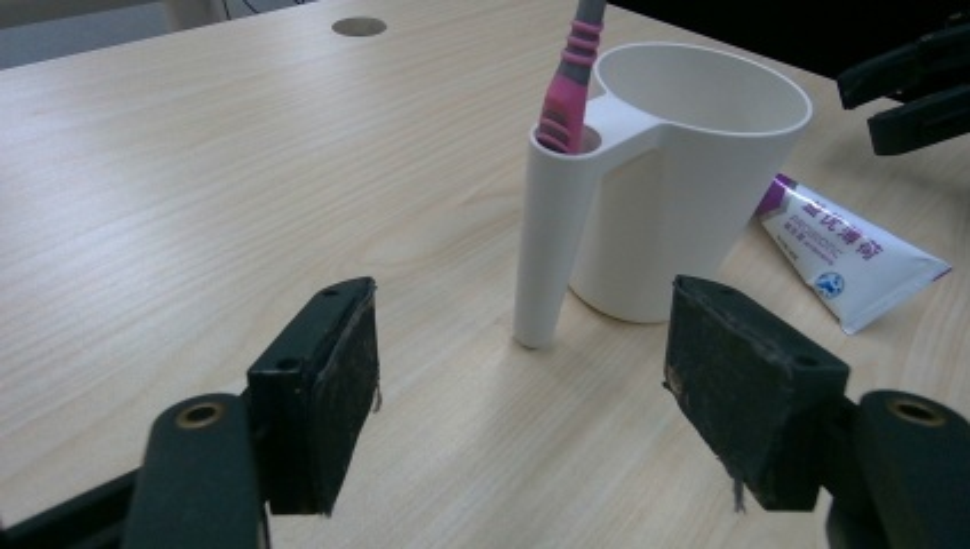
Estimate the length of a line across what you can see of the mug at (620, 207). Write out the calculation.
Physical size ≈ 14.0 cm
Edge pixels: (535, 346), (717, 50)
Size in the image = √((717 − 535)² + (346 − 50)²) = 347 px
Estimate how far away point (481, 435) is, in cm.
18.1
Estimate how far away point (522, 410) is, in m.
0.190
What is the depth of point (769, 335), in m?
0.074
